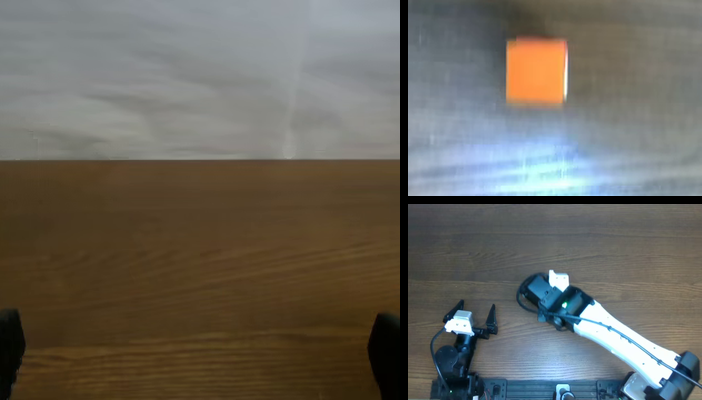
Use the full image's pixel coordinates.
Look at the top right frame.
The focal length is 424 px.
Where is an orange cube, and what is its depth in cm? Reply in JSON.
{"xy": [537, 71], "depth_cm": 20.8}
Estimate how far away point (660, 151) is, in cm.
26.9
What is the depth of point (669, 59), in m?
0.260
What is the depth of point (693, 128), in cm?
26.5
